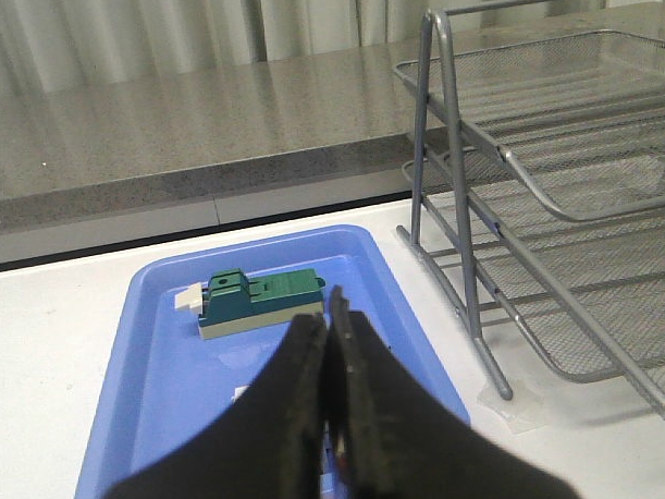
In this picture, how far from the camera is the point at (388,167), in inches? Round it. About 27 in from the camera.
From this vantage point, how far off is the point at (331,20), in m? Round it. Maybe 1.18 m.
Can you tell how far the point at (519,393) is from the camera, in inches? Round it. 17 in or so.
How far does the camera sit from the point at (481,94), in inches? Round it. Somewhere near 23 in.
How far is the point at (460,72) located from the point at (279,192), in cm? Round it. About 27 cm, straight-line.
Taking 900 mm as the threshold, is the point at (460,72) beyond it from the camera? no
